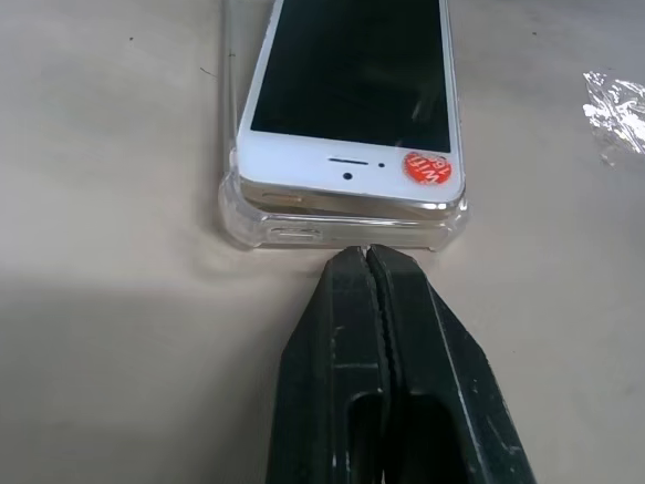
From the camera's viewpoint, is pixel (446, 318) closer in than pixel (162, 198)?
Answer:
yep
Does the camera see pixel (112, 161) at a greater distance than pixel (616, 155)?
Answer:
nope
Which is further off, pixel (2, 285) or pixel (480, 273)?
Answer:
pixel (480, 273)
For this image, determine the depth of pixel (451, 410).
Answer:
5.4cm
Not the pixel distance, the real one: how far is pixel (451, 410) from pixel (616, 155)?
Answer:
12.8cm
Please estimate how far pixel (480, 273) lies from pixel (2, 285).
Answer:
10.7cm
